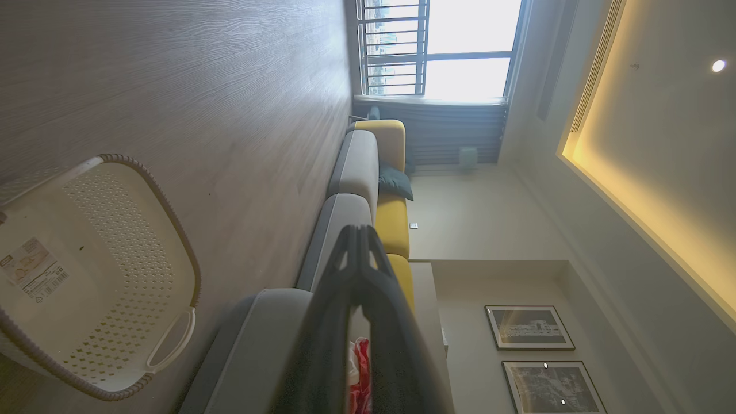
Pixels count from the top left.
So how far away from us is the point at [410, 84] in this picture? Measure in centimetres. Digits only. 395.9
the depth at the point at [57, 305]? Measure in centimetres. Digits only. 38.8
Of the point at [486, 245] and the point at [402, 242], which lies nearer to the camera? point at [402, 242]
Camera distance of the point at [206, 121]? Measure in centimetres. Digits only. 76.8
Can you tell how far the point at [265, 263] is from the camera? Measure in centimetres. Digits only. 111.4
